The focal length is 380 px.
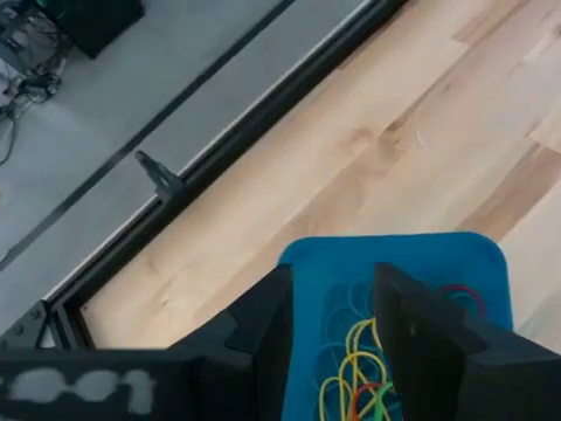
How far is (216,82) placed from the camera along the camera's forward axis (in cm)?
185.5

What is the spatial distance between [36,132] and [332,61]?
2437 millimetres

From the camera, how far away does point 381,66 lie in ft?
1.192

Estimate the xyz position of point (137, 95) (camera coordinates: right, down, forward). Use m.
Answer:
(-0.763, -0.616, 2.071)

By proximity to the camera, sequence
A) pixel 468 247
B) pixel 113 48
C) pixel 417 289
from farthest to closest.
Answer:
pixel 113 48 → pixel 468 247 → pixel 417 289

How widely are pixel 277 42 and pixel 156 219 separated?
165.6cm

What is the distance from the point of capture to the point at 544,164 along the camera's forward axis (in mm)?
263

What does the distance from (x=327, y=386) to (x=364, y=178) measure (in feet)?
0.538

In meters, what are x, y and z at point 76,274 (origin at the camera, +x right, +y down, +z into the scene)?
(-0.192, 0.060, 0.366)

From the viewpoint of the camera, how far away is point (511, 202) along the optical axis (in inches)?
10.23

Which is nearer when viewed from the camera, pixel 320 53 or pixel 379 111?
pixel 379 111

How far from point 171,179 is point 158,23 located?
232.5 cm

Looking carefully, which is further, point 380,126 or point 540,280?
point 380,126

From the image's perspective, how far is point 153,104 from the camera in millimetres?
1972

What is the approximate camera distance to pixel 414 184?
0.296 m

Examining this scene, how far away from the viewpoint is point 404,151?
0.312 metres

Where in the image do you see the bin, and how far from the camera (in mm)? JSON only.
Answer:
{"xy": [475, 263], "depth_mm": 218}

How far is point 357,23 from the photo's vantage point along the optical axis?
1.259 feet
